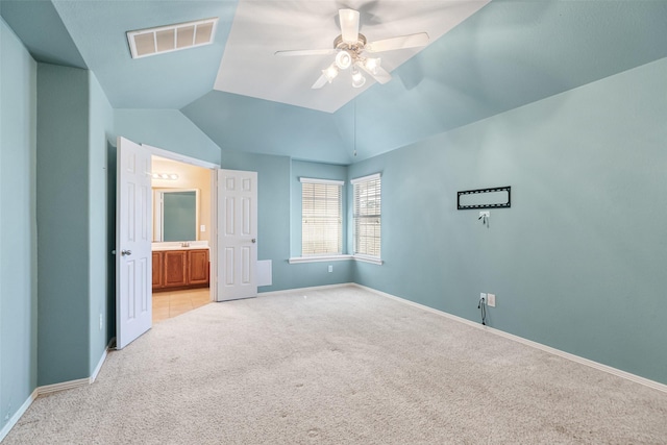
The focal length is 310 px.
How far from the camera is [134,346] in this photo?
10.2 feet

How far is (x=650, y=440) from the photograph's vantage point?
5.74 ft

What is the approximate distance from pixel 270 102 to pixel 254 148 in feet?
3.34

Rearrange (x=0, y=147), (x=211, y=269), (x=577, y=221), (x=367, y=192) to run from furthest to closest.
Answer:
(x=367, y=192)
(x=211, y=269)
(x=577, y=221)
(x=0, y=147)

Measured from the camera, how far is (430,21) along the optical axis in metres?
2.56

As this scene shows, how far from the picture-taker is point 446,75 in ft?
10.5

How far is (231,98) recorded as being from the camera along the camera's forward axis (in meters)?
4.04

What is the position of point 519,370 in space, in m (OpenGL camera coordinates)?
(1.57, -1.25, -2.58)

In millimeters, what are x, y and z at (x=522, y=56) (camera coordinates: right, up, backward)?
(1656, 1450, -2672)

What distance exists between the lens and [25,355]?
6.82 feet

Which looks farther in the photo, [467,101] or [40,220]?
[467,101]

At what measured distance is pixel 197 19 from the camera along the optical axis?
2275 millimetres

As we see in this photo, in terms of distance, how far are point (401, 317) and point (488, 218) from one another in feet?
5.42

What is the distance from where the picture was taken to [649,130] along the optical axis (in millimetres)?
2348

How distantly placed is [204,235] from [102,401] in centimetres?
434

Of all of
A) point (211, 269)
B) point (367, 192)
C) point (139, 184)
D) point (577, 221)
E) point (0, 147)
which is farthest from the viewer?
point (367, 192)

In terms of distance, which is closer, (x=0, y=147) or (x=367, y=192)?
(x=0, y=147)

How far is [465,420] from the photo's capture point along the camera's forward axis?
193 centimetres

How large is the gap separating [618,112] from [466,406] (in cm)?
263

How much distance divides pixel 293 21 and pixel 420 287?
11.8 ft

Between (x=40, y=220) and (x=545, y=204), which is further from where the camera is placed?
(x=545, y=204)

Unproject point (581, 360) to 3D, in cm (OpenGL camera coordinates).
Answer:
(221, -123, -272)

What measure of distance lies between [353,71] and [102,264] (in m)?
2.86
